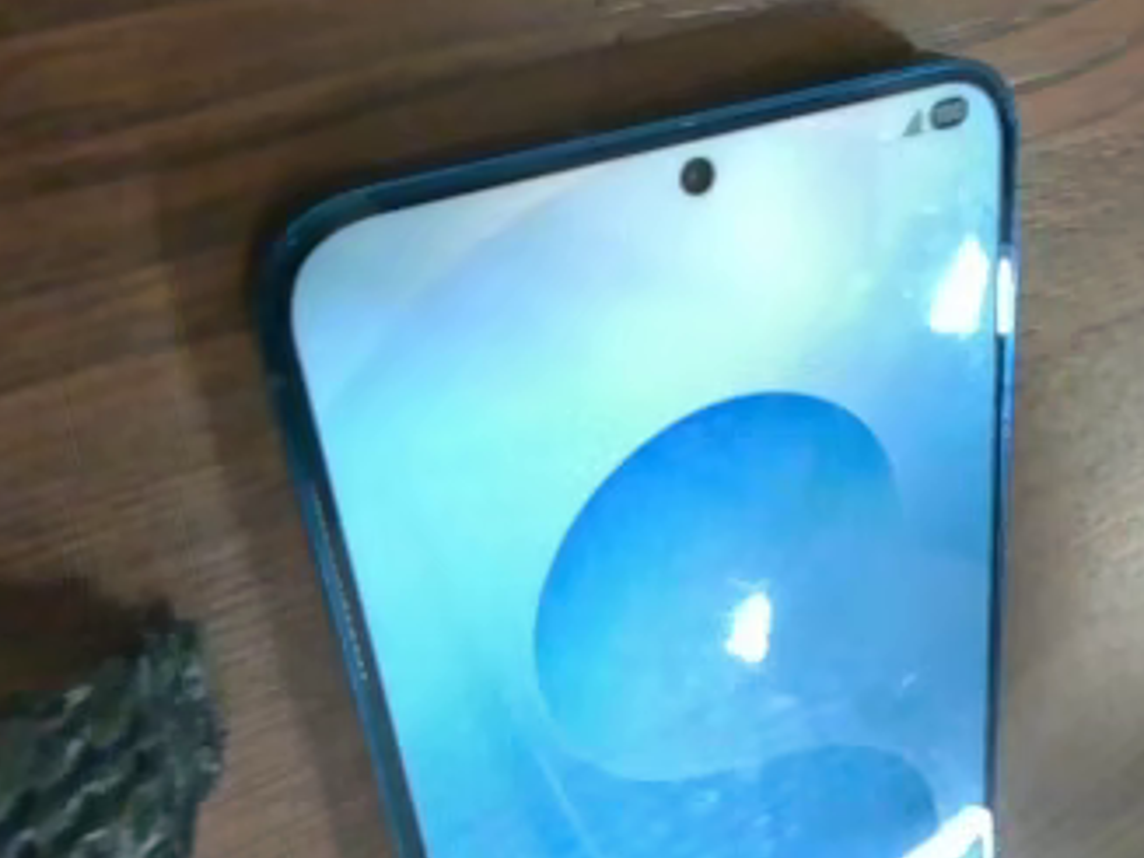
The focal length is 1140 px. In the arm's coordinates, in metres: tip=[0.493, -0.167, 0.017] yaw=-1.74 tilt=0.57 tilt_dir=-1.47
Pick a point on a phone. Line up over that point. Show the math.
Phone: at (638, 341)
Going straight down, the gripper lands at: (619, 603)
Gap right in the image ≈ 0.002 m
Gap up in the image ≈ 0.027 m
Image right, in the arm's axes = (cos(yaw), sin(yaw)) = (cos(-1.74), sin(-1.74)) = (-0.168, -0.986)
Image up, in the arm's axes = (-sin(yaw), cos(yaw)) = (0.986, -0.168)
Move = gap right * image right + gap up * image up = 0.002 * (-0.168, -0.986) + 0.027 * (0.986, -0.168) = (0.026, -0.007) m
Goal = tip + move = (0.493, -0.167) + (0.026, -0.007) = (0.519, -0.174) m
Distance to move = sqrt(0.026^2 + (-0.007)^2) = 0.027 m
Lined up already (within 0.02 m)? 0.027 >= 0.02, so no
